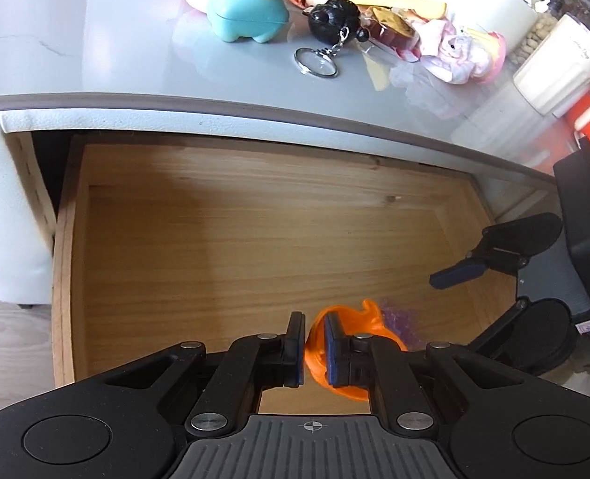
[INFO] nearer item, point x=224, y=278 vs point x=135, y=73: point x=135, y=73
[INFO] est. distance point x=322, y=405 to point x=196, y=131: 214 mm
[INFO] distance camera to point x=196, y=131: 139 mm
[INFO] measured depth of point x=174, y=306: 242 mm
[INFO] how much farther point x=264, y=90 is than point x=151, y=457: 92 mm
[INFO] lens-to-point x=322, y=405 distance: 249 mm
